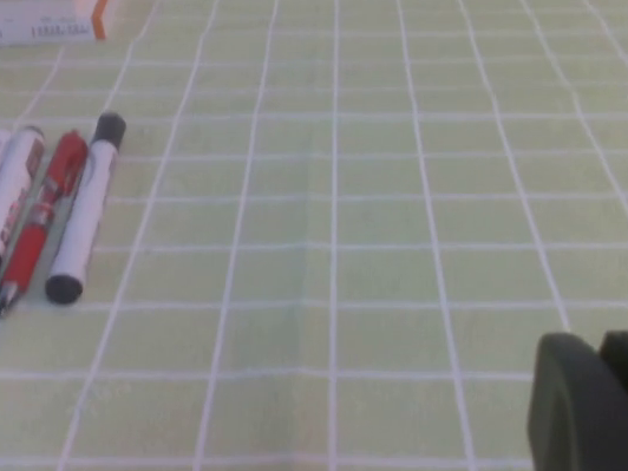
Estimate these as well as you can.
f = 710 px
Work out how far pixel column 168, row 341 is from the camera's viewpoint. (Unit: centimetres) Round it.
About 29 cm
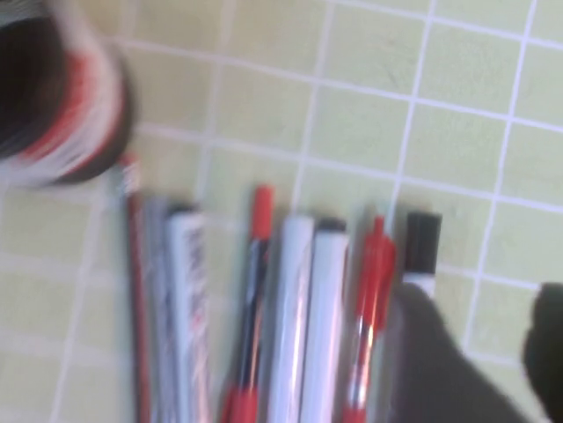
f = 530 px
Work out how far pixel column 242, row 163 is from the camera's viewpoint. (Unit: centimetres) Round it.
About 27 cm
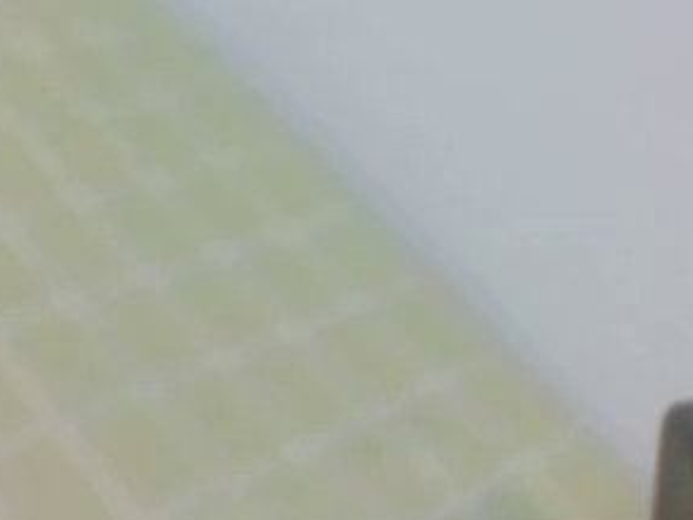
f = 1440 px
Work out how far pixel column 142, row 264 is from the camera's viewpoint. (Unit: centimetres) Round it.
About 58 cm
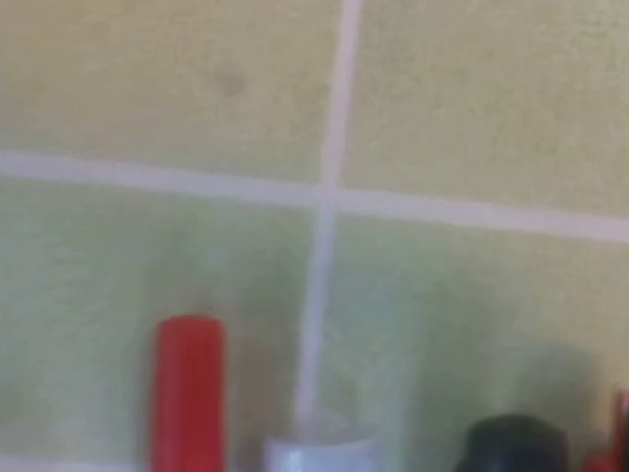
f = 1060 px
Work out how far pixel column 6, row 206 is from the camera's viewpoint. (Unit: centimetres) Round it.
About 15 cm
